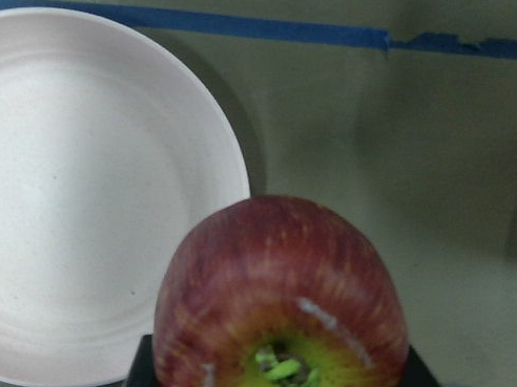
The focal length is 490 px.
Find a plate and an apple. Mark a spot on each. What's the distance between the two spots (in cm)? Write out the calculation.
Plate: pixel (30, 201), depth ≈ 26.7 cm
Apple: pixel (282, 312), depth ≈ 11.5 cm
Gap across the image ≈ 12.4 cm
Depth gap = 26.7 - 11.5 = 15.2 cm
Distance = √(gap across the image² + depth gap²) = √(12.4² + 15.2²) = 19.6 cm
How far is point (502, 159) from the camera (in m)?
0.28
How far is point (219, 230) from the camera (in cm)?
13.1
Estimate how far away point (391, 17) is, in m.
0.26
